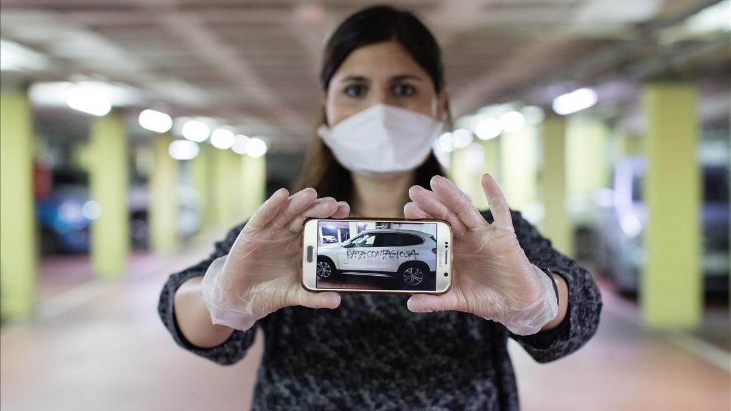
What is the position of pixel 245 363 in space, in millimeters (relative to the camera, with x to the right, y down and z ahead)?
(-850, 1121, 4449)

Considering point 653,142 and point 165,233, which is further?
point 653,142

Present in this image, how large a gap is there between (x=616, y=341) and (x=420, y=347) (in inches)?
202

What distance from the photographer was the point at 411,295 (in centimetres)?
98

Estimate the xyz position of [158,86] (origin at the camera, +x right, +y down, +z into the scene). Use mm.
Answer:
(-2071, -1186, 6254)

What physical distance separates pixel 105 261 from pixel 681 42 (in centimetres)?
681

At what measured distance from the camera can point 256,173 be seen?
87.4 inches

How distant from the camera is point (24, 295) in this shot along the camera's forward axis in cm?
296

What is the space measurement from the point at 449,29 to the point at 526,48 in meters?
1.33

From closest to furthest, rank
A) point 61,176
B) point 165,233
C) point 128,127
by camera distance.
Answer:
point 165,233
point 128,127
point 61,176

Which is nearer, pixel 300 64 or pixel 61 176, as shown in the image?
pixel 300 64

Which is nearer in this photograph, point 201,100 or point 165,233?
point 165,233

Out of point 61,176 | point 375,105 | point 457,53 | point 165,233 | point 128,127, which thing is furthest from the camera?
point 61,176

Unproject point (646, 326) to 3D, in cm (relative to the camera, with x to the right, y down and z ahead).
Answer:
(302, 130, 675)

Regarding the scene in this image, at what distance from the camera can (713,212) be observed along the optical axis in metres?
7.66

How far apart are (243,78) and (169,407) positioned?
5.01m

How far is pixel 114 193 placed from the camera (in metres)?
8.27

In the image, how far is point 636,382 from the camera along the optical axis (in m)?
4.64

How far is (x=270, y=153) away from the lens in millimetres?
2266

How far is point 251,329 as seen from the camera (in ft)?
4.50

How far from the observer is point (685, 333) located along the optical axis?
6.38 metres

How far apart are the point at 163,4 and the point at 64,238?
8.79 metres

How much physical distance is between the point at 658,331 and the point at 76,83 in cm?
598
